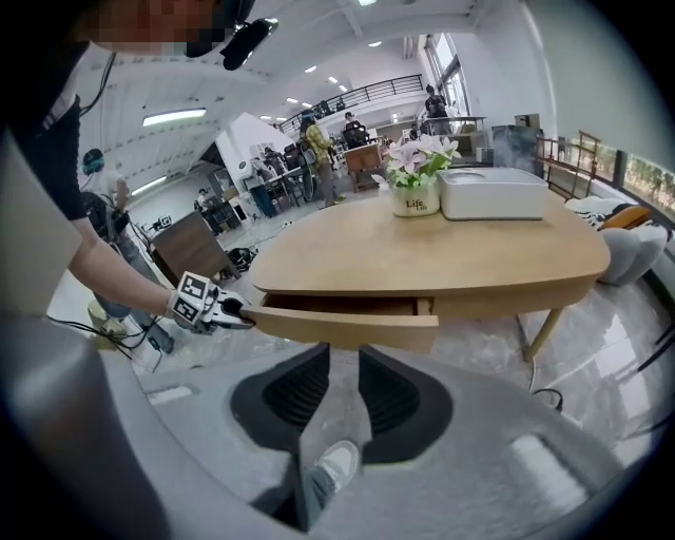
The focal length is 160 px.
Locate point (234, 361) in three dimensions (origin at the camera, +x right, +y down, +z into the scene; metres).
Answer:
(-0.573, 0.521, 0.701)

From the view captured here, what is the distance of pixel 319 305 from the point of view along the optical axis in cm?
37.4

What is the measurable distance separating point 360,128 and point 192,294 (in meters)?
3.89

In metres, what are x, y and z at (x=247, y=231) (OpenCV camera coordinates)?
(-2.067, -0.768, 3.235)

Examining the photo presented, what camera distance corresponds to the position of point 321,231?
47.6cm

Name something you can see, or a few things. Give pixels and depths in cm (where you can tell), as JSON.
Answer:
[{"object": "pale flowerpot", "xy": [413, 200], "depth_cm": 34.7}, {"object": "white box", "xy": [494, 192]}, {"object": "white shoe", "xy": [341, 463]}]

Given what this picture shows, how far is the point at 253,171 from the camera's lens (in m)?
2.78

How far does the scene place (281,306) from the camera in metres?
0.40

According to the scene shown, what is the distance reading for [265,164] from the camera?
338.6 cm

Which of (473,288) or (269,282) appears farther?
(269,282)

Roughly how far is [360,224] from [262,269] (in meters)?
0.29

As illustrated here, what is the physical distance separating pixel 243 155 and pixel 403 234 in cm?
482.4

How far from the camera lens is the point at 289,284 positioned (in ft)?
0.99

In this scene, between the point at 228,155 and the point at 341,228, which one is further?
the point at 228,155

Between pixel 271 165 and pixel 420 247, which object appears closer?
pixel 420 247

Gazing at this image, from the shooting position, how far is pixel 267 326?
13.21 inches

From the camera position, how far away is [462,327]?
20.59 inches

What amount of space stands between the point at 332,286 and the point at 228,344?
38.49 inches
